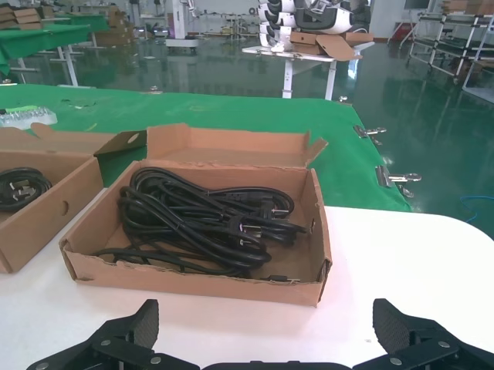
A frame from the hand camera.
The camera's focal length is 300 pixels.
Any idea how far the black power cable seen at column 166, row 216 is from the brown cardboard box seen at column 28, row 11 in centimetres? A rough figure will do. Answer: 332
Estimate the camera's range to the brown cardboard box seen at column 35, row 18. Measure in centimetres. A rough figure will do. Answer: 267
